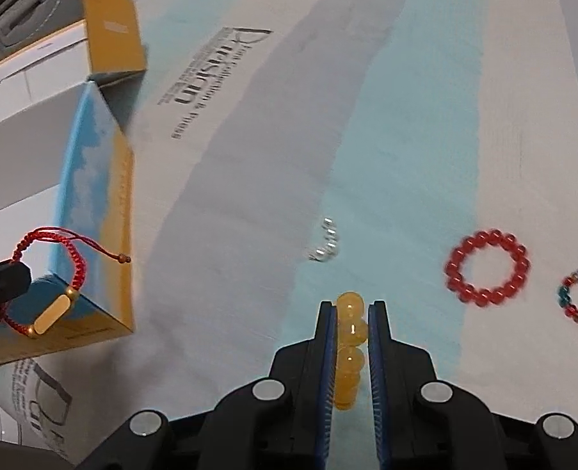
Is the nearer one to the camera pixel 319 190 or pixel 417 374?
pixel 417 374

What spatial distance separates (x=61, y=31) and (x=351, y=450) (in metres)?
0.691

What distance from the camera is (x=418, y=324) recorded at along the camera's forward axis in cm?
29.2

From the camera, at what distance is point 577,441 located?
49 millimetres

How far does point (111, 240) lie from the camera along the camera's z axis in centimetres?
34.2

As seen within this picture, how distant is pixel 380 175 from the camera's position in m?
0.374

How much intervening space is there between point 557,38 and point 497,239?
1.421ft

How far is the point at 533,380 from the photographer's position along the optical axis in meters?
0.247

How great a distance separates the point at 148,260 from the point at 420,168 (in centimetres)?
28.1

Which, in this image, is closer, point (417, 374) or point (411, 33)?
point (417, 374)

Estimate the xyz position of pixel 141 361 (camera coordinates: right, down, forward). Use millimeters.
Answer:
(-132, 109, 317)

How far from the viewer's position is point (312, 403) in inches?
3.00

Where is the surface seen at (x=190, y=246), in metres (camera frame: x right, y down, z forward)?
(-0.094, 0.011, 0.366)

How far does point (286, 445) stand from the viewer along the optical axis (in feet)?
0.219

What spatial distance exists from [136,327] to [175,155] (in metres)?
0.200

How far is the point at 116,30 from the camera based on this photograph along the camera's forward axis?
1.397ft

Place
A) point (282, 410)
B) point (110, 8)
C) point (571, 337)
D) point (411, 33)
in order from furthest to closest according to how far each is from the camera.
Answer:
point (411, 33)
point (110, 8)
point (571, 337)
point (282, 410)

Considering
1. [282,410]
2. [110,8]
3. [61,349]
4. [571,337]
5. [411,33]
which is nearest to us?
[282,410]

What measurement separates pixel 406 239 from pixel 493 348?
121 mm

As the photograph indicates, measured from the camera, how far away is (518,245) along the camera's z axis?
0.995 feet

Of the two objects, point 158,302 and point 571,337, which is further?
point 158,302

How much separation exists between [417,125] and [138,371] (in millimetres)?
373

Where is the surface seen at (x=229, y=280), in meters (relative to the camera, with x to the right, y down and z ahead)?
(-0.052, 0.040, 0.340)
